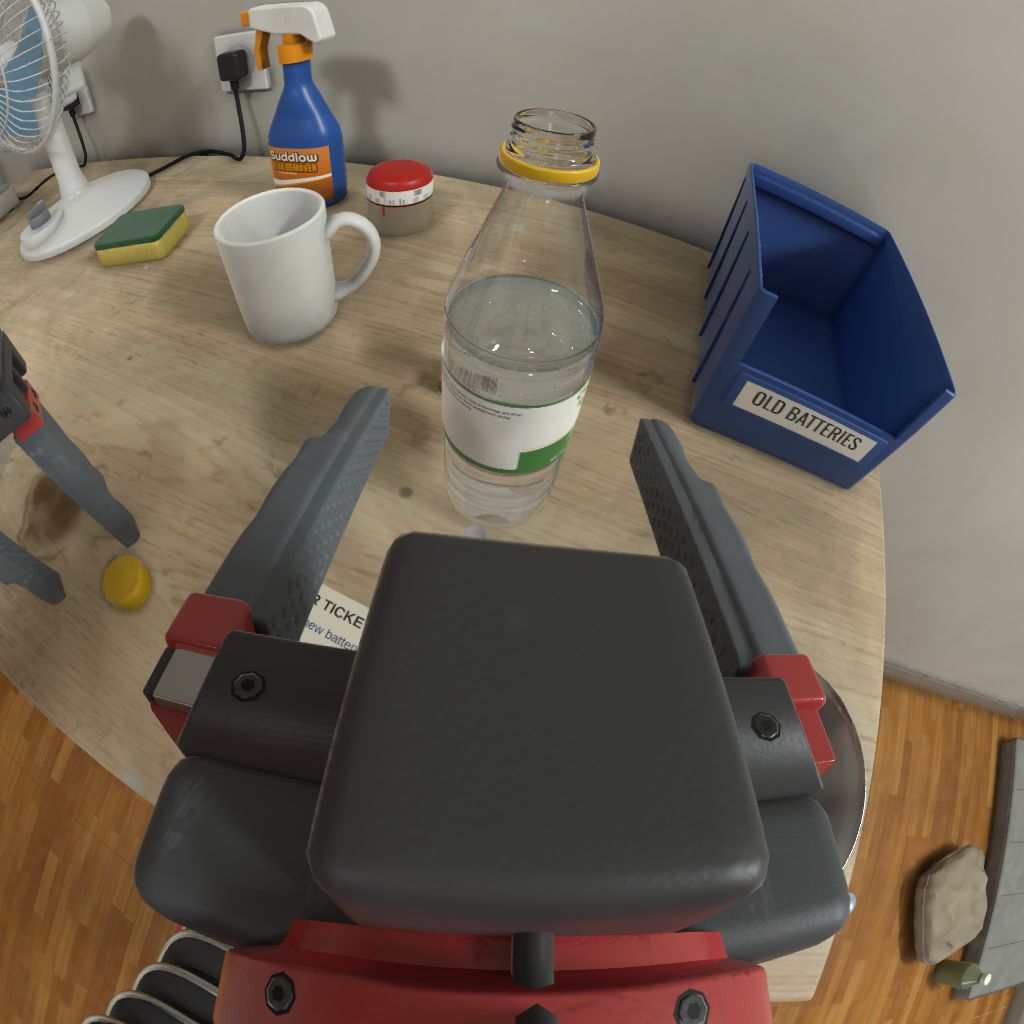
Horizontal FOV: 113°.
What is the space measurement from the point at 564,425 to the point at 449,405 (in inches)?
1.99

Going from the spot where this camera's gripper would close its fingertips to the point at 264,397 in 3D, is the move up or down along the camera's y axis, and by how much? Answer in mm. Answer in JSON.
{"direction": "up", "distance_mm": 51}

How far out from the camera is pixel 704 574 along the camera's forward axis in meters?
0.103

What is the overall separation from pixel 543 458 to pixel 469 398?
0.050 metres

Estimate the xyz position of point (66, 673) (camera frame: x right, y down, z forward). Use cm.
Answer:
(-26.8, 9.7, 21.9)

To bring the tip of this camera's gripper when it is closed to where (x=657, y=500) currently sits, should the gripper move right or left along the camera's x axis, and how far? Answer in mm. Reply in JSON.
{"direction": "right", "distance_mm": 40}

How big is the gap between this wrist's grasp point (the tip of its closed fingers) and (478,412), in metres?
0.043

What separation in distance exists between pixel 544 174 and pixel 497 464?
131mm

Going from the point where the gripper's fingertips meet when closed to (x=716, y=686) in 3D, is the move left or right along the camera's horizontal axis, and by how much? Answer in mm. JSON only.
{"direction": "right", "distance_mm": 17}

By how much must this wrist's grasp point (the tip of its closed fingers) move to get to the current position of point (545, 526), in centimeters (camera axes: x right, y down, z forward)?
(1.9, 3.7, 13.4)

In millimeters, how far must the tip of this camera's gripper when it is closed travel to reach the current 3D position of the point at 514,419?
38

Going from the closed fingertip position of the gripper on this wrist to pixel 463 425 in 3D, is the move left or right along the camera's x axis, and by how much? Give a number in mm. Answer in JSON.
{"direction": "left", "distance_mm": 21}

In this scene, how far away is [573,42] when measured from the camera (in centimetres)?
34.0

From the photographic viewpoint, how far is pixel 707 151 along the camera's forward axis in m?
0.394

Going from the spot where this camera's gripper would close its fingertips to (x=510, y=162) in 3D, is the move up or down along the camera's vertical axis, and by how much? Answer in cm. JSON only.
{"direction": "up", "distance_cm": 7.4}

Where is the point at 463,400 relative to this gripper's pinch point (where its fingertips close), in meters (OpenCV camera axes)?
(-0.020, -0.017, 0.040)

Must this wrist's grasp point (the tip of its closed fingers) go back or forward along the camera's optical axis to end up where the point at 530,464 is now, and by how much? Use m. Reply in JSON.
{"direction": "forward", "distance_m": 0.069}

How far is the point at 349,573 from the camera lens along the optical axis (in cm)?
27.4

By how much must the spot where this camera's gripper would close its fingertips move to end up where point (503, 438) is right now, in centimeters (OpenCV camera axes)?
(-0.4, -0.2, 4.9)

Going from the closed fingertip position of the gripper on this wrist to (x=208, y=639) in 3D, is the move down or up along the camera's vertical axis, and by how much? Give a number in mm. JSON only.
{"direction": "down", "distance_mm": 48}
